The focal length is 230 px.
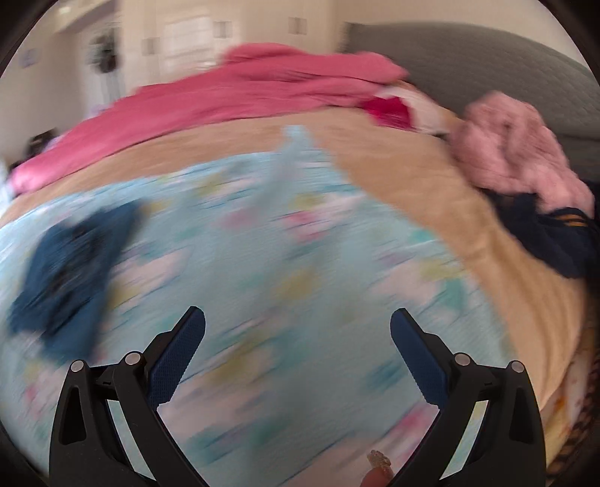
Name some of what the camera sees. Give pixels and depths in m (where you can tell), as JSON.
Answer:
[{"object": "fluffy pink garment", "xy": [514, 146]}, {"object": "pink quilt", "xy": [233, 97], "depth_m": 0.627}, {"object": "pants", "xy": [71, 270]}, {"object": "sheet", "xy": [281, 262], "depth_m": 0.216}]

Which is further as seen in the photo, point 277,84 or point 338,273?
point 277,84

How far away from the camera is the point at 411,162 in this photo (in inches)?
15.71

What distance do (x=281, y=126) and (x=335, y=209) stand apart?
0.397m

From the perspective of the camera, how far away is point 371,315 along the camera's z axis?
170 mm

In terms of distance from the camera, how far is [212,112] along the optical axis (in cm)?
60.4

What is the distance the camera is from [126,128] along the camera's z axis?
0.496 metres

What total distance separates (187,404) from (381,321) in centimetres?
15.6

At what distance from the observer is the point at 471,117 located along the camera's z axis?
35.6cm

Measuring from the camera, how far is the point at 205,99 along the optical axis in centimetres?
58.3

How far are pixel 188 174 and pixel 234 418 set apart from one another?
34.7cm

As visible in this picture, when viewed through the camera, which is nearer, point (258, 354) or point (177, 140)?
point (258, 354)

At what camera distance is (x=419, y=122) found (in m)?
0.583

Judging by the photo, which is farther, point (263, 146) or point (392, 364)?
point (263, 146)

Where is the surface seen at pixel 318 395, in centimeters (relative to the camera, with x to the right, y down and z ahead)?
(1.4, 9.5, 12.6)

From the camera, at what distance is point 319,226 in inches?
10.08

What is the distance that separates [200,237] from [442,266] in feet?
0.856

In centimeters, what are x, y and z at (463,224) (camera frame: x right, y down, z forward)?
(23.7, -3.2, 26.7)
